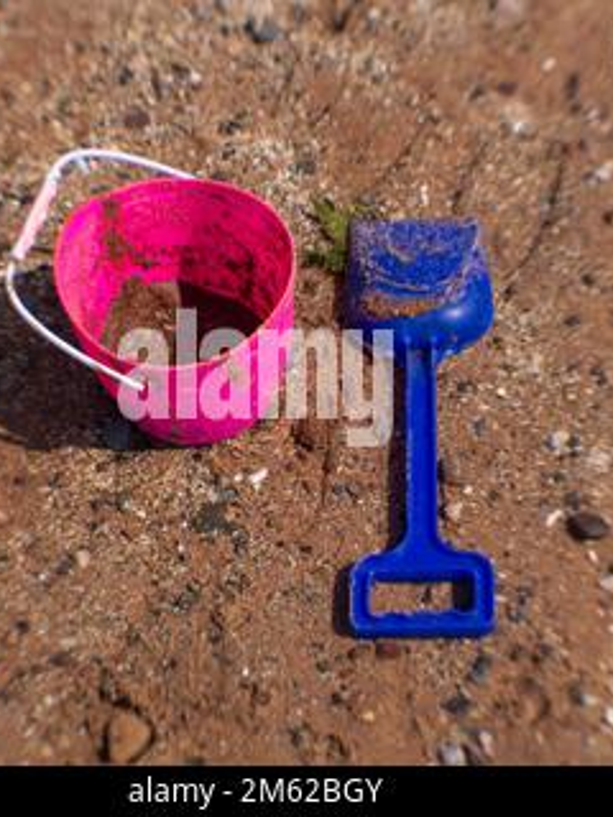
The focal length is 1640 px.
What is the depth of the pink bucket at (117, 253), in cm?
101.2
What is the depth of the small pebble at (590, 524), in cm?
97.5
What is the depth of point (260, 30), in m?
1.138
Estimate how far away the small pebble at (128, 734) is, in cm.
93.3
